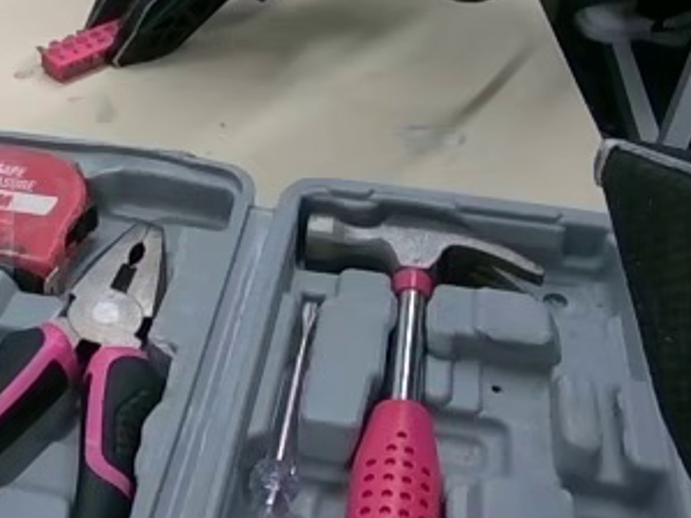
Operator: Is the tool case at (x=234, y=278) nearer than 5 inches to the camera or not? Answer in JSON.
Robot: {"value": false}
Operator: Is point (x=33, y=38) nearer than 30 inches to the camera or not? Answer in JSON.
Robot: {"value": true}
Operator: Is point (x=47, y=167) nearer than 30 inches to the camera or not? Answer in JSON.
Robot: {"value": true}
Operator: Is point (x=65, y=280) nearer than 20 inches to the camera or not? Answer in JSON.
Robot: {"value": true}
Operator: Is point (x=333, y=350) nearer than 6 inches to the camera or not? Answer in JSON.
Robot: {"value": false}
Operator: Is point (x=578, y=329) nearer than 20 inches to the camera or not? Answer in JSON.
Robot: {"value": true}
